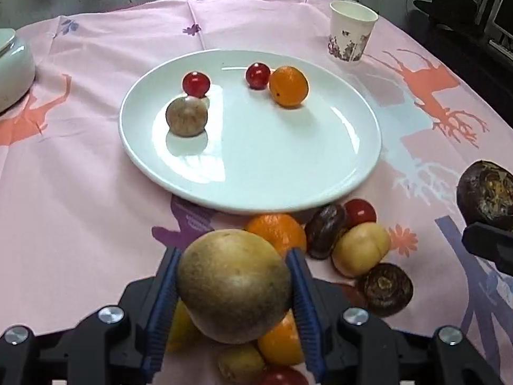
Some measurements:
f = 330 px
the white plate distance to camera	287 mm
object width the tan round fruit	37 mm
